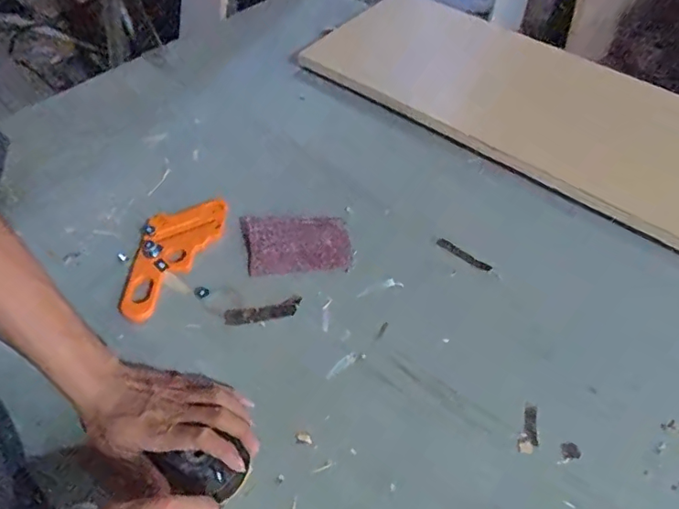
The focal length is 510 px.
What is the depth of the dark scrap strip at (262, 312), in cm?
57.5
